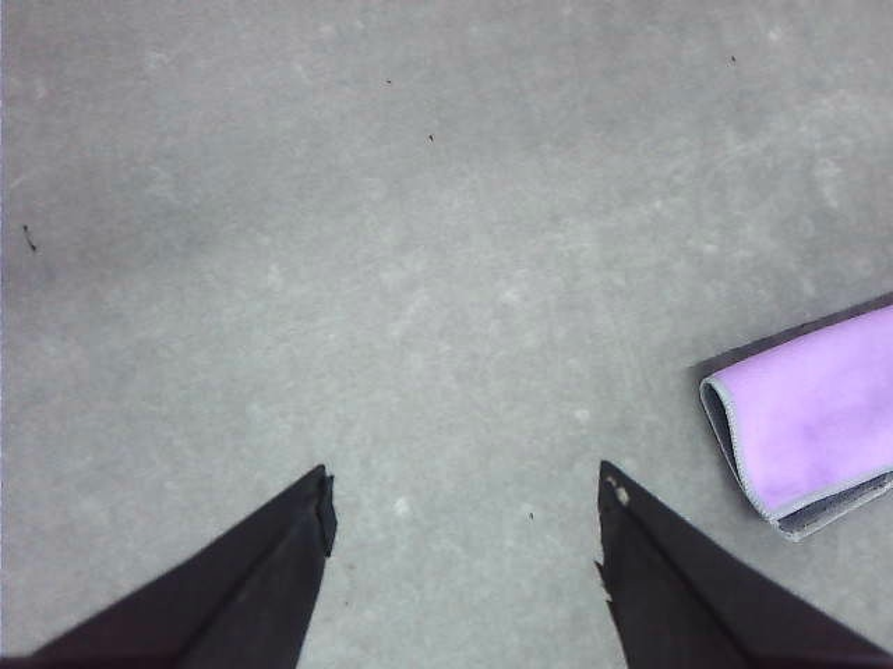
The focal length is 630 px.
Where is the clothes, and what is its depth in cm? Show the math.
Position in the image: (816, 417)
Edge pixels: (790, 339), (859, 505)
Apparent span = sqrt((859 - 790)^2 + (505 - 339)^2) = 180 px
Actual span: about 12.3 cm
Depth = focal length * actual span / apparent span = 630 * 12.3 / 180 = 43.0 cm
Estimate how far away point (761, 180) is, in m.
0.447
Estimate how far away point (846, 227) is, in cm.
45.6
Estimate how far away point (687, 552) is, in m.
0.092
